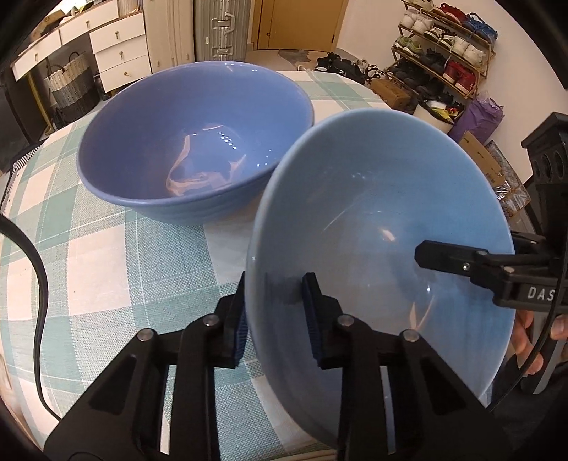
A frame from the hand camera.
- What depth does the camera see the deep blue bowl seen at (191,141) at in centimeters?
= 22.0
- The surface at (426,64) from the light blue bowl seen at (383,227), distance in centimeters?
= 189.2
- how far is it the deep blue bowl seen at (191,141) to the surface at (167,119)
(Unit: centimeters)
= 4.0
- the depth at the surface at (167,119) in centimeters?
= 19.7
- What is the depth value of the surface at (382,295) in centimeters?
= 16.4
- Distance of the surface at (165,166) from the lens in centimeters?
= 20.4
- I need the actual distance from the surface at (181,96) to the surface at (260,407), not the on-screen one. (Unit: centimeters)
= 30.0
